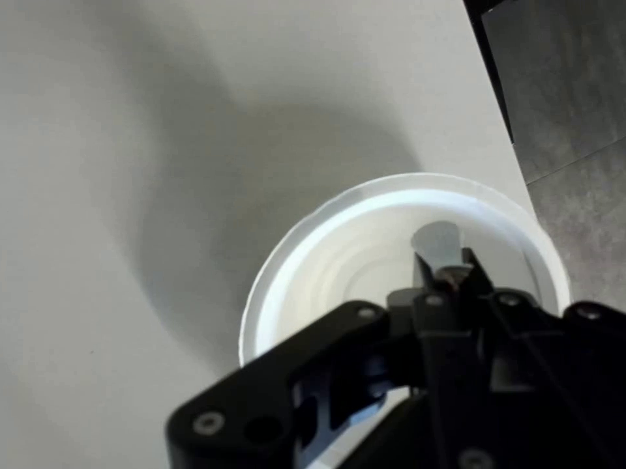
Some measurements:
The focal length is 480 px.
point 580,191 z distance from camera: 117.2 centimeters
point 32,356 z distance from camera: 25.5 centimeters
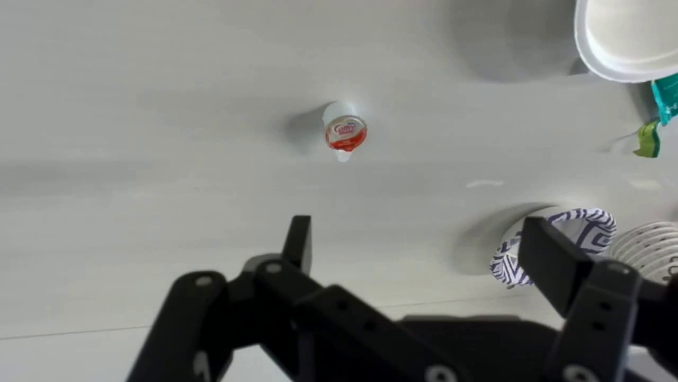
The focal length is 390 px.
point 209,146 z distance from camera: 32.9 centimeters
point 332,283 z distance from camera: 51.7 centimeters
